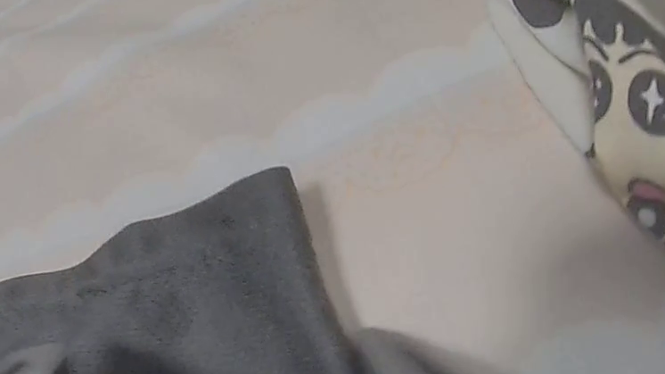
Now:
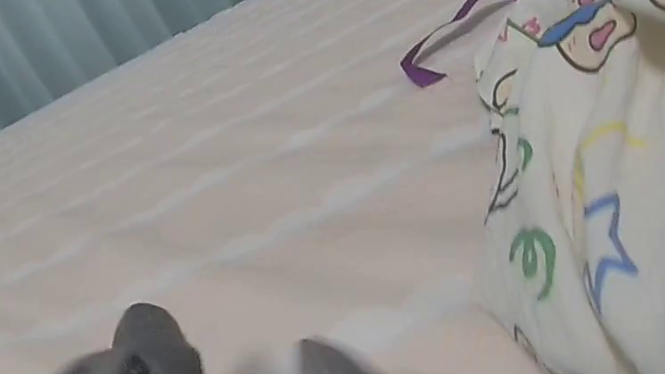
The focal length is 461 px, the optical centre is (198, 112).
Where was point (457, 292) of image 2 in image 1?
out of view
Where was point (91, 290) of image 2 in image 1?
out of view
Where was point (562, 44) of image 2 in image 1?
out of view
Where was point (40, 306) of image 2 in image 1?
[49, 8]
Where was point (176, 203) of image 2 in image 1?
out of view
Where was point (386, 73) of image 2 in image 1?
out of view
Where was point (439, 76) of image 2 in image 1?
out of view
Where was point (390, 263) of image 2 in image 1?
out of view
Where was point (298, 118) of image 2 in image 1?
out of view
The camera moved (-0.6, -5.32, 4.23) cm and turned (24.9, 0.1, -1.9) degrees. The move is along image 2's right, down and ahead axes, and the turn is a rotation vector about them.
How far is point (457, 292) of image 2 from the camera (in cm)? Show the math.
In image 1: out of view, so can't triangulate
Depth by eye ≈ 12.7 cm
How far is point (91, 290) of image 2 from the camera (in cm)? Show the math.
In image 1: out of view, so can't triangulate
Depth by eye ≈ 23.5 cm
